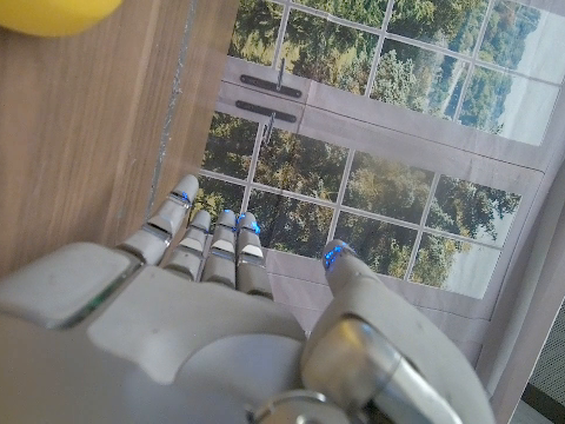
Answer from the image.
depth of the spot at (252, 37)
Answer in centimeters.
The depth is 53.1 cm.
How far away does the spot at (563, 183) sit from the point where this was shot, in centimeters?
Close to 64.8 cm.
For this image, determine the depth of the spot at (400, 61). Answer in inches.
About 22.7 in from the camera.
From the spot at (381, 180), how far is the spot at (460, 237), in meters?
Close to 0.227 m.
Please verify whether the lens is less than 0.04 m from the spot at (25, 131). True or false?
False
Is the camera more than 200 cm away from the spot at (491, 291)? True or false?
False
